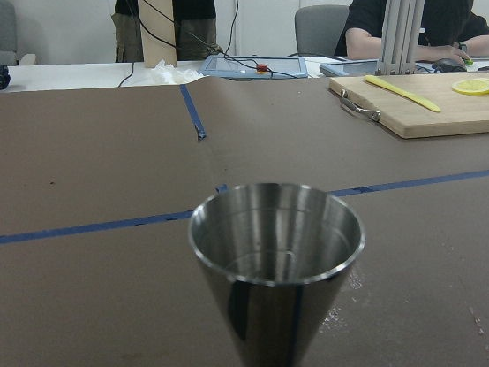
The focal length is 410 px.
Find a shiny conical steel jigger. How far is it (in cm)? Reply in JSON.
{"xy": [277, 247], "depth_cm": 13.8}
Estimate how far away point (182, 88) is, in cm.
66.0
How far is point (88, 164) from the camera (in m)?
0.408
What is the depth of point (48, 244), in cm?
29.0
